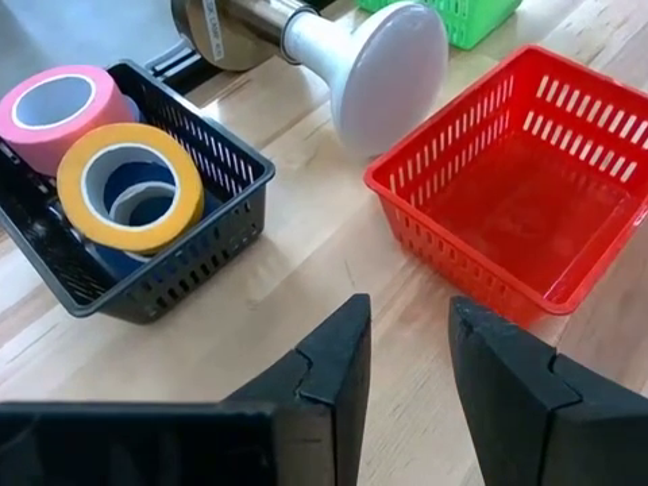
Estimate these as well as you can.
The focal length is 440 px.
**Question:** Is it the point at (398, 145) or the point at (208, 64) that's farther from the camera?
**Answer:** the point at (208, 64)

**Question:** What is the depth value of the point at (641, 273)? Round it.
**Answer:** about 0.23 m

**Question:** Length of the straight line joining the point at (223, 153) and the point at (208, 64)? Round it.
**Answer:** about 0.15 m

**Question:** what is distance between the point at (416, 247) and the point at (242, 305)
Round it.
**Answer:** about 0.10 m

